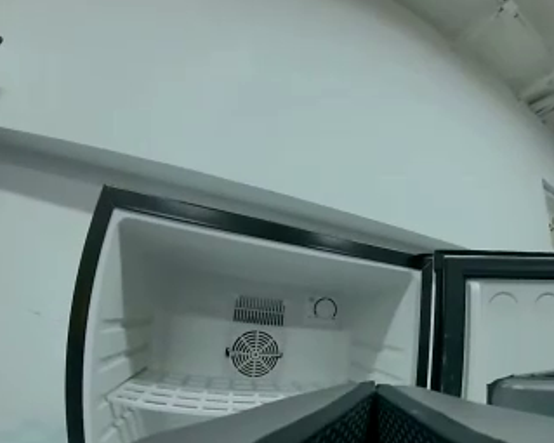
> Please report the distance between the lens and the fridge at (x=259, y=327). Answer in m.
Roughly 0.453 meters from the viewpoint.
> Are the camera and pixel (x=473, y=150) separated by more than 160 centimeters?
no
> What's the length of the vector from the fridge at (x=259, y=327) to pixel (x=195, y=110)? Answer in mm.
About 697 millimeters, straight-line.
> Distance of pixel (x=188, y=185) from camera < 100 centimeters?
yes
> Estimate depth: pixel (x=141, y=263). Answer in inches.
It's about 13.6 inches away.
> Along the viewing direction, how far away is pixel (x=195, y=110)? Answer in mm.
847 millimeters, roughly.
